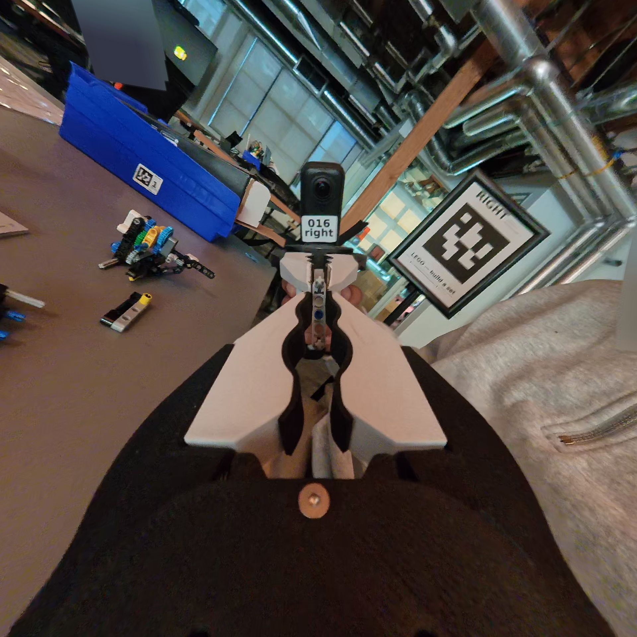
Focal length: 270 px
Quick one: depth of the thin grey lego beam @ (317, 305)?
13.4 cm

Report the point-to-point distance between the brown table @ (86, 379) and pixel (366, 431).
18.8 cm

I want to know how far the brown table @ (86, 379) is from the camera.
16.8 cm

Work out how far the blue bin @ (138, 148) is from pixel (439, 341).
56.0 cm

For this image, is the camera closer to pixel (51, 60) or not, when compared with the blue bin @ (138, 148)?
no

Quick one: depth of pixel (439, 341)?
39.9 cm

